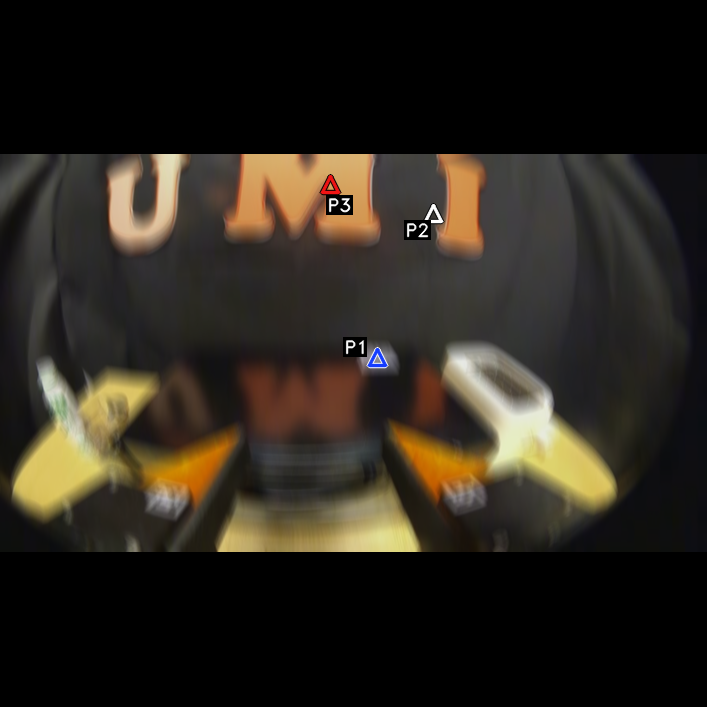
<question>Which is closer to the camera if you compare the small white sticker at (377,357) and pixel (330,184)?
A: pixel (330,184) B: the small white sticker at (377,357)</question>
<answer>B</answer>
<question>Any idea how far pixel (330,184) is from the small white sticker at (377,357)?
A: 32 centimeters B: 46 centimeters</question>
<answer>B</answer>
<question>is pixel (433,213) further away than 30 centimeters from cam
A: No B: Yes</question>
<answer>B</answer>
